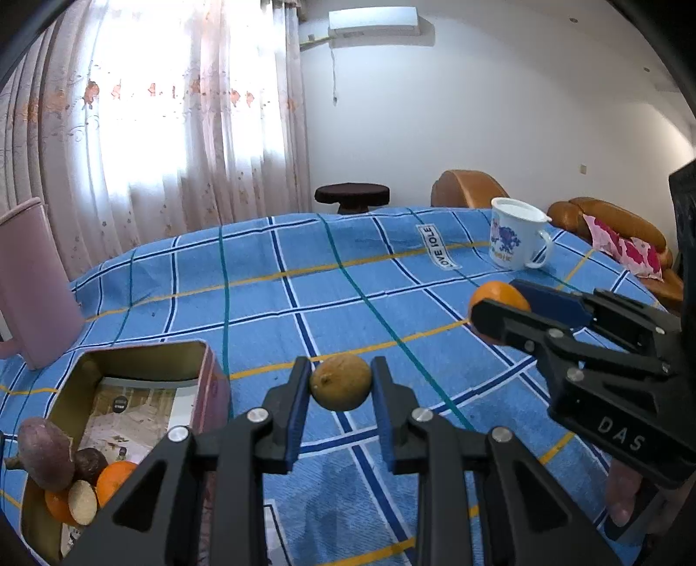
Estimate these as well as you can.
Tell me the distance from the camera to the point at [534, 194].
The range from the camera to the point at [534, 194] is 196.4 cm.
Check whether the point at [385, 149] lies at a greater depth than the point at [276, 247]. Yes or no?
Yes
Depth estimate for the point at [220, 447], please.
The camera depth at the point at [220, 447] is 6.1 cm.
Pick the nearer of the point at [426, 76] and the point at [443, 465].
For the point at [426, 76] versus the point at [443, 465], closer to the camera is the point at [443, 465].
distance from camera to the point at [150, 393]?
In camera coordinates, the point at [150, 393] has a depth of 17.8 cm.
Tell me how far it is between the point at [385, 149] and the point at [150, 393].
The point at [385, 149] and the point at [150, 393] are 251.3 cm apart.
